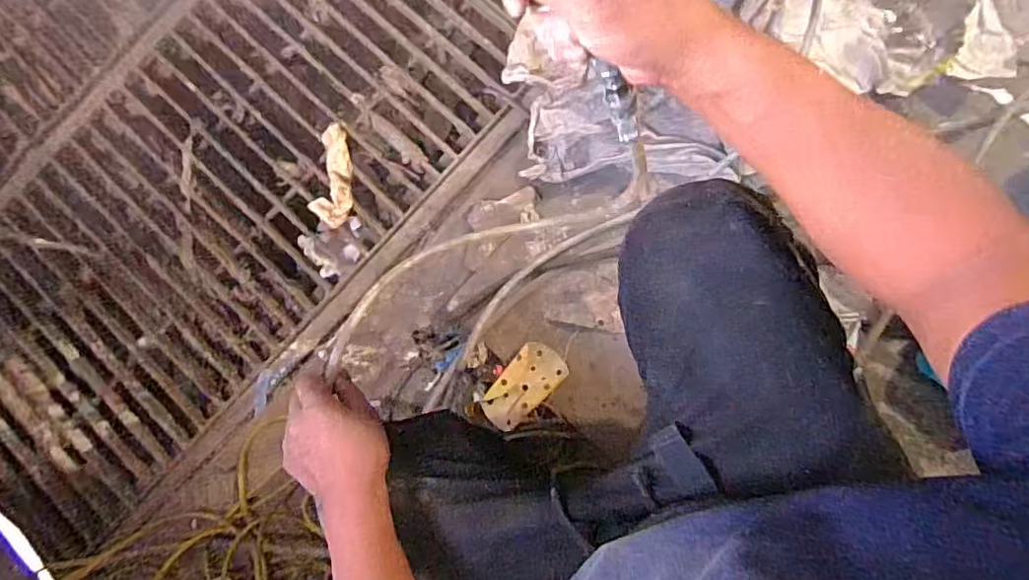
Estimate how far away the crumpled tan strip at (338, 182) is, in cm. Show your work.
Endpoints: (345, 128), (326, 225)
True size ≈ 15.9 cm
Apparent size = √((345 - 326)² + (225 - 128)²) = 99 px
Focal length ≈ 570 px
Distance from the camera = focal length × true size / apparent size = 570 × 15.9 / 99 = 91.5 cm
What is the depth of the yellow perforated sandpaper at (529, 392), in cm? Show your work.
Endpoints: (554, 350), (491, 423)
True size ≈ 15.2 cm
Apparent size = √((554 - 491)² + (423 - 350)²) = 96 px
Distance from the camera = focal length × true size / apparent size = 570 × 15.2 / 96 = 90.2 cm
